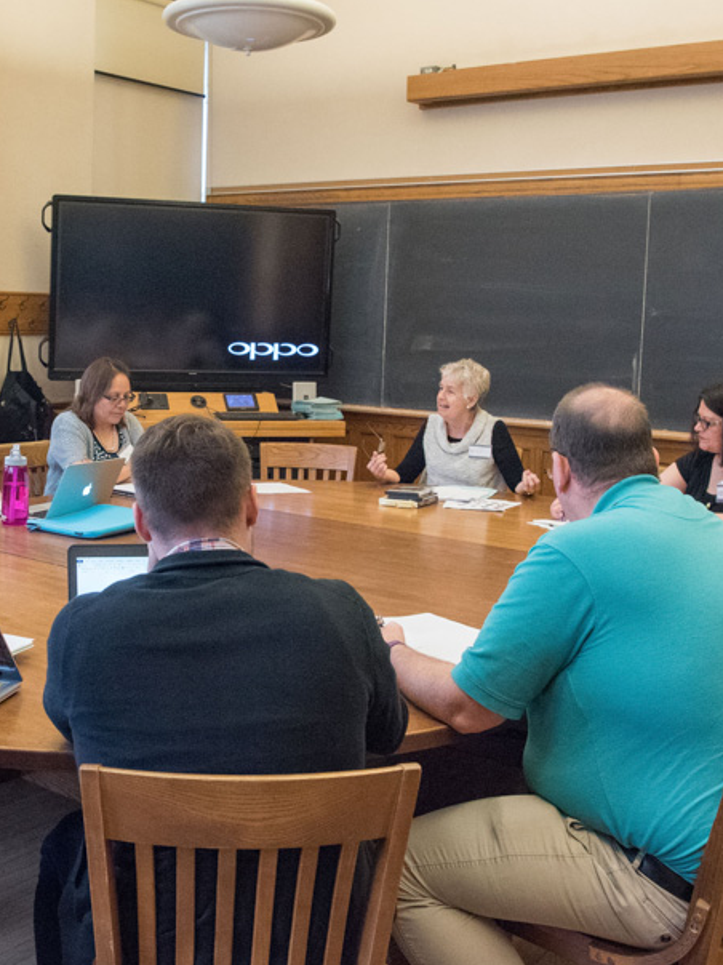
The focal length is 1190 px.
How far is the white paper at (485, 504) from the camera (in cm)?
402.0
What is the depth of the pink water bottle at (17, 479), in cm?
343.4
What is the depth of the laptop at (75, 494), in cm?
337.3
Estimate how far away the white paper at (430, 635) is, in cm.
230.1
